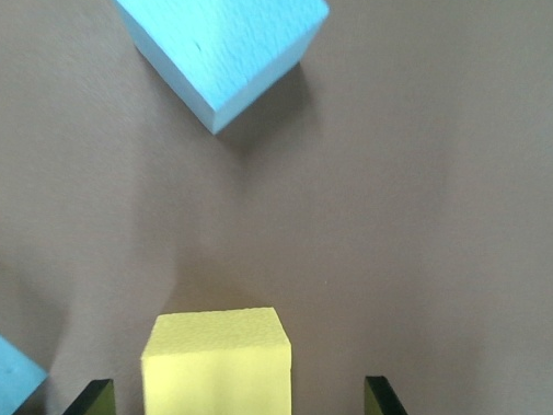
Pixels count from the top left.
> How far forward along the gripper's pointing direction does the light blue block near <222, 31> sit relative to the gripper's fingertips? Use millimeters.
6 millimeters
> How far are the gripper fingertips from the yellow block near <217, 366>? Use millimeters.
14 millimeters
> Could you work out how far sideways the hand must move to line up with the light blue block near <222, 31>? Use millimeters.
5 millimeters left
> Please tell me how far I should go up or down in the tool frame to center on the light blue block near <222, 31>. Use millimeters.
133 millimeters up
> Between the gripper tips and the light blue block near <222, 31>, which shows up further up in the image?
the light blue block near <222, 31>
